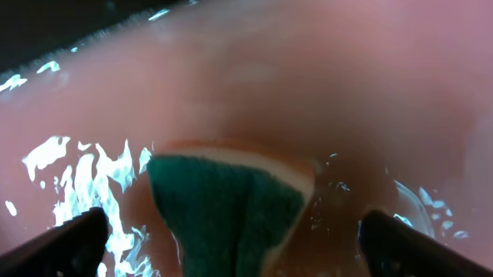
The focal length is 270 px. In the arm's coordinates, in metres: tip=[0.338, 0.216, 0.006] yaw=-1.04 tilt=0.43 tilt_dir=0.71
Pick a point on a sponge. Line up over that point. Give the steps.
Sponge: at (231, 190)
Spot straight below the gripper: (232, 223)
Error right in the image ≈ 0.001 m
Error up in the image ≈ 0.015 m
Image right, in the arm's axes = (cos(yaw), sin(yaw)) = (cos(-1.04), sin(-1.04)) = (0.506, -0.862)
Image up, in the arm's axes = (-sin(yaw), cos(yaw)) = (0.862, 0.506)
Move = error right · image right + error up · image up = 0.001 · (0.506, -0.862) + 0.015 · (0.862, 0.506) = (0.013, 0.007) m
Goal = tip + move = (0.338, 0.216) + (0.013, 0.007) = (0.351, 0.223) m
Length of the move = √(0.013² + 0.007²) = 0.015 m
Already lined up (within 0.02 m)? 0.015 < 0.02, so yes
